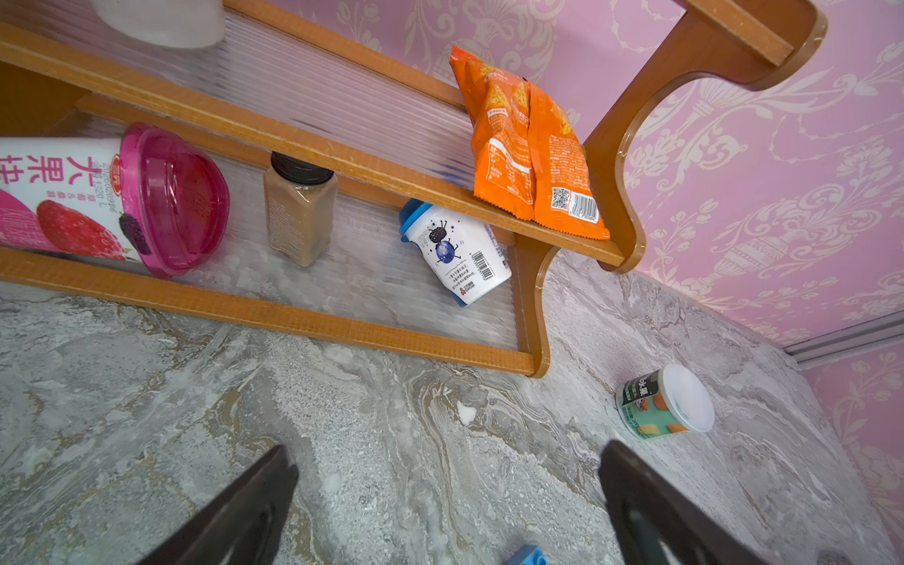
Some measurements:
Question: By how much, and which way, is the wooden rack at <343, 327> off to the side of the gripper? Measure in centimeters. No need to be exact.
Answer: left by 9

Question: distance from camera to the wooden rack at <343, 327>? Measure in centimeters. No need to be exact. Number only.
Answer: 28

